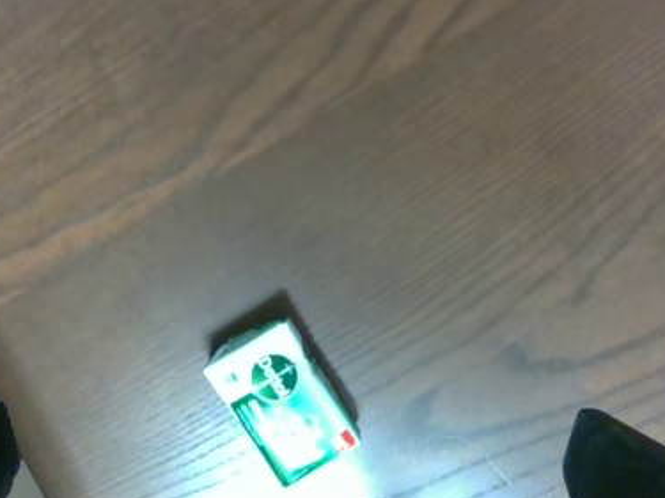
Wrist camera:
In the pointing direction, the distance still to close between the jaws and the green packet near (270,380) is 193 millimetres.
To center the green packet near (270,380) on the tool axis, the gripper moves 8 millimetres left and 136 millimetres down.
